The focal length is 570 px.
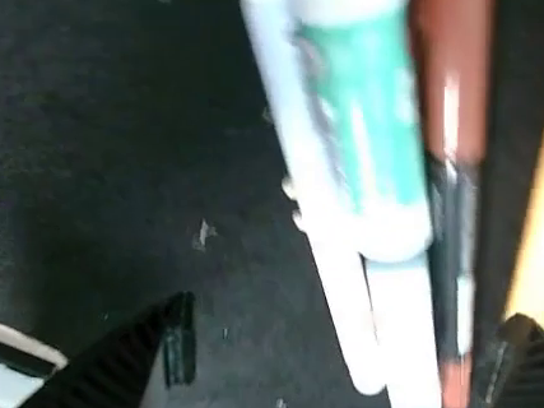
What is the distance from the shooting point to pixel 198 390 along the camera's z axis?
0.721 ft

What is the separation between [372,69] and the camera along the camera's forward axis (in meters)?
0.117

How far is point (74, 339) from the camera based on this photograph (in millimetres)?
212

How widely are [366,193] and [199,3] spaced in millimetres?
60

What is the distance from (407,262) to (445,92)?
0.048m

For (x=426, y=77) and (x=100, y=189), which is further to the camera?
(x=100, y=189)

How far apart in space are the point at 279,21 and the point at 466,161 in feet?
0.182

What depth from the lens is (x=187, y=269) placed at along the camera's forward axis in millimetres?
185

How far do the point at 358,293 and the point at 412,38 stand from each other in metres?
0.076

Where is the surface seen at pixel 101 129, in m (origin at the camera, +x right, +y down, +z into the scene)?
(-0.048, -0.021, 0.160)

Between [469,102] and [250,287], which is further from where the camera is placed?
[250,287]

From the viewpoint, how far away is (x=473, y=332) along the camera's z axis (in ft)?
0.607

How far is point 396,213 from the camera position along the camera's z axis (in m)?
0.140

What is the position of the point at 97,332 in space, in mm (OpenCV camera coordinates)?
(-64, 47, 207)

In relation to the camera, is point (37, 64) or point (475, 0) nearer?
point (475, 0)

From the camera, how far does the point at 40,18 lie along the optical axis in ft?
0.472

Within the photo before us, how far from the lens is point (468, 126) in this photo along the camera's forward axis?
134mm

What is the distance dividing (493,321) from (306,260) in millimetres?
61

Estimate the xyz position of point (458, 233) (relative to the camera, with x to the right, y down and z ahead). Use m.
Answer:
(0.048, 0.008, 0.152)

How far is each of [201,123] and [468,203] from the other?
0.072 m

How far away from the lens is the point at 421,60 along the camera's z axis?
0.127 metres
